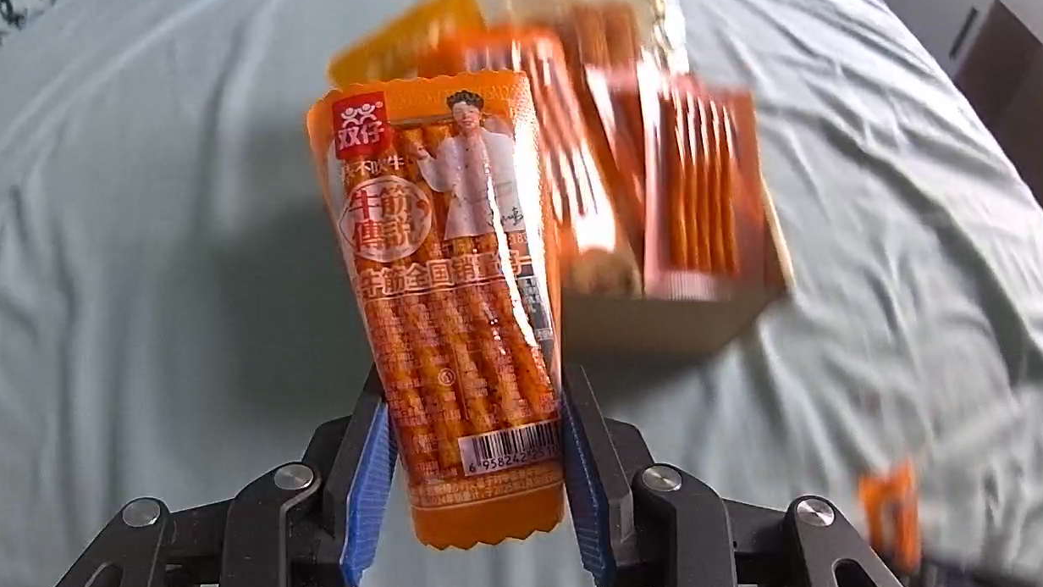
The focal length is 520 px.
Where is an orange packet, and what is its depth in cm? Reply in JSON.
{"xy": [431, 170], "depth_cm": 10.5}
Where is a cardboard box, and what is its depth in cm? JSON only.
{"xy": [595, 323], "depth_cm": 23.2}
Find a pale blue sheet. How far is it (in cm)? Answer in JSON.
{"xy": [68, 280], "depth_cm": 26.9}
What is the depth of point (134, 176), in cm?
32.2
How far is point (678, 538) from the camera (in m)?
0.059
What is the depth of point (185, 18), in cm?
44.6
